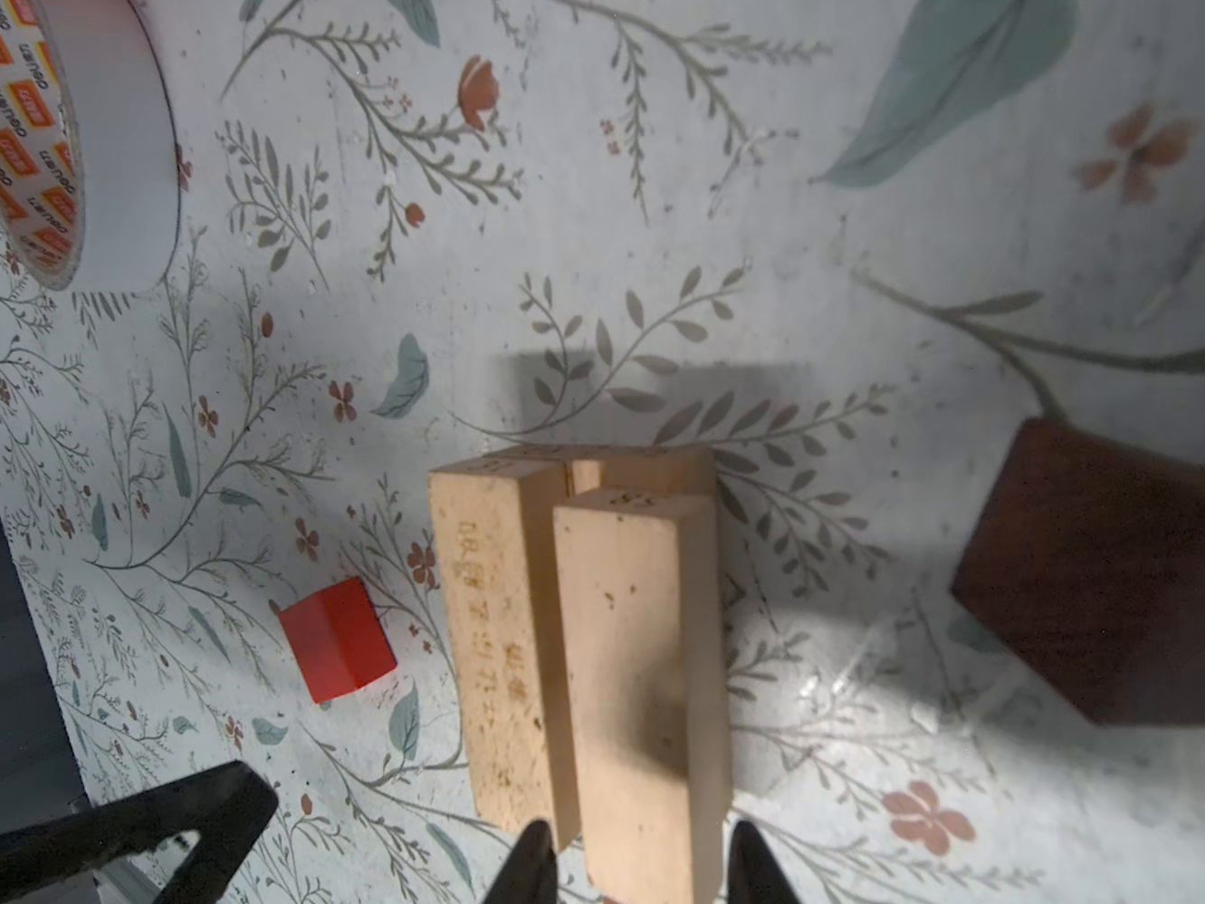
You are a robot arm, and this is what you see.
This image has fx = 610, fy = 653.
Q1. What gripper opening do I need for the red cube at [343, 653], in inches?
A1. 1.1

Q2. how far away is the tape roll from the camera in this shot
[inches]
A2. 6.6

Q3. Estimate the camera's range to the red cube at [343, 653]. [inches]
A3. 7.1

